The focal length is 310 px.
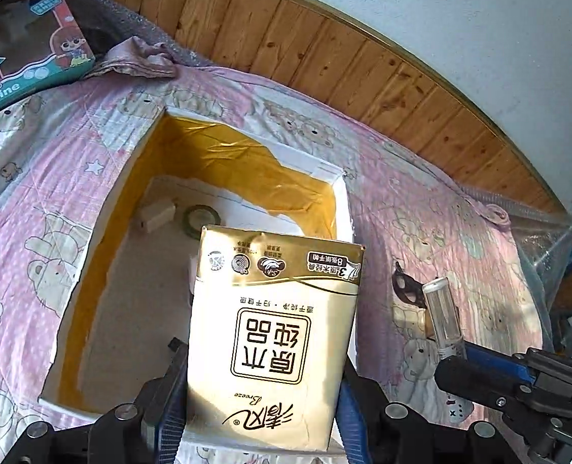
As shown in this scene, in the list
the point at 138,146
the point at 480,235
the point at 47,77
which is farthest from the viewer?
the point at 480,235

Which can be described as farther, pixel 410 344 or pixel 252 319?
pixel 410 344

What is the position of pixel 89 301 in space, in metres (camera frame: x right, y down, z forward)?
(-0.167, 0.056, 0.223)

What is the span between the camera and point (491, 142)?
2.148 feet

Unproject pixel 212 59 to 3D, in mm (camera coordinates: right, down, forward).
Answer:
(-148, -378, 588)

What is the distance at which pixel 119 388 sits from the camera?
0.235 m

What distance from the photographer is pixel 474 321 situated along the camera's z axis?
0.525 meters

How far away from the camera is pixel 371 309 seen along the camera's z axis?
422 mm

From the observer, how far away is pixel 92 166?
355 mm

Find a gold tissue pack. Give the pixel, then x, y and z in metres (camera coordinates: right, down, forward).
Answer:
(274, 338), at (-0.003, 0.033, 0.092)

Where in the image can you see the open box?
(83, 277)

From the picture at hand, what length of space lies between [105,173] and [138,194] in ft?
0.288

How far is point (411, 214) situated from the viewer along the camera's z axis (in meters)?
0.605

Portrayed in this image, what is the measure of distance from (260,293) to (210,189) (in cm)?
32.7

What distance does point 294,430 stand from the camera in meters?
0.088

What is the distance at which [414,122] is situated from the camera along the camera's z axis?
666 millimetres

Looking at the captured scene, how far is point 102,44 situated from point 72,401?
647 millimetres

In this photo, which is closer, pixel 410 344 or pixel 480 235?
pixel 410 344

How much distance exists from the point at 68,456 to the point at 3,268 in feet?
1.033
